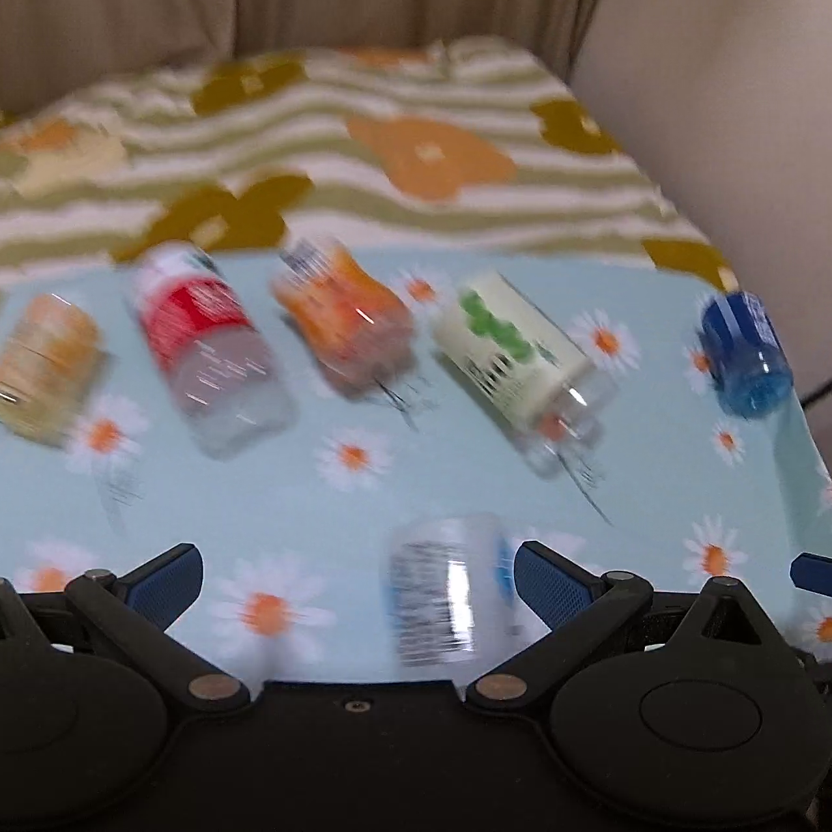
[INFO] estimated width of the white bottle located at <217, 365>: 6 cm
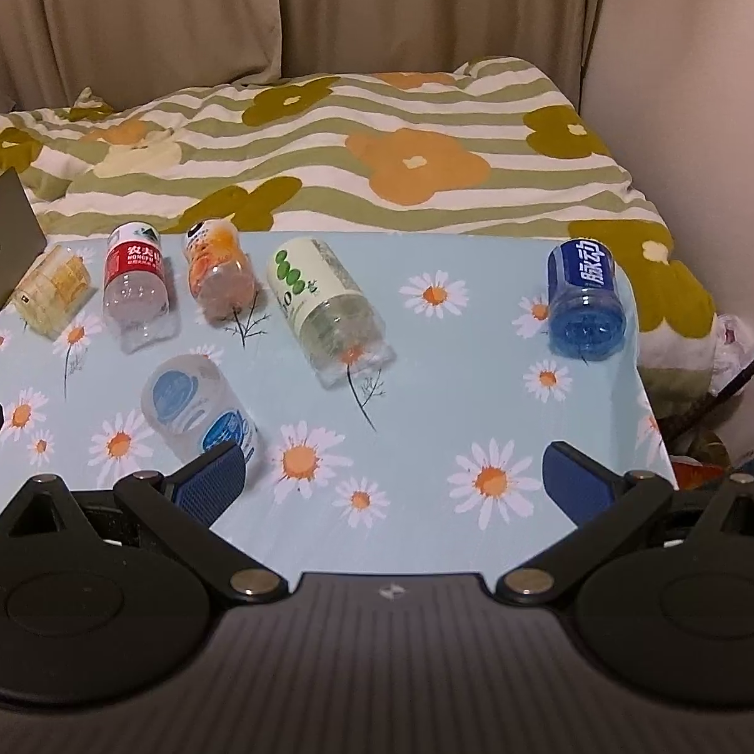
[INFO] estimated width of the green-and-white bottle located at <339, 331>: 6 cm
